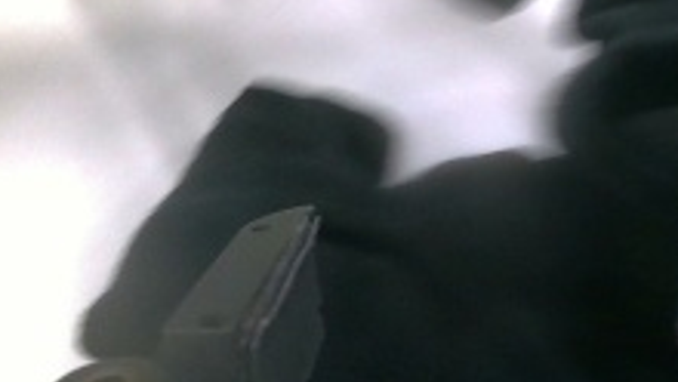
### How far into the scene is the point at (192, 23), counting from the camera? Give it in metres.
0.281

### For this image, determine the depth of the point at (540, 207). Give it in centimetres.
17.8

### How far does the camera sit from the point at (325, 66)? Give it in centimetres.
24.9

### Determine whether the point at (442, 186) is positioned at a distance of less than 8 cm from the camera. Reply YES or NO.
NO

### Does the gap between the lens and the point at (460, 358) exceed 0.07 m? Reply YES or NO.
YES

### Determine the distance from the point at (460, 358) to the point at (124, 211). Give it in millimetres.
117

